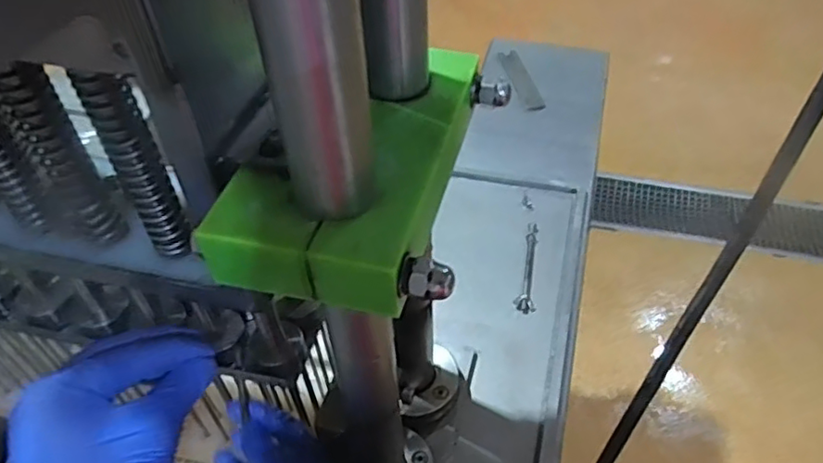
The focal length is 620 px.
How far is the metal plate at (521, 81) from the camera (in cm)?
90.1
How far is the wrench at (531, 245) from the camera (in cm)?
65.8
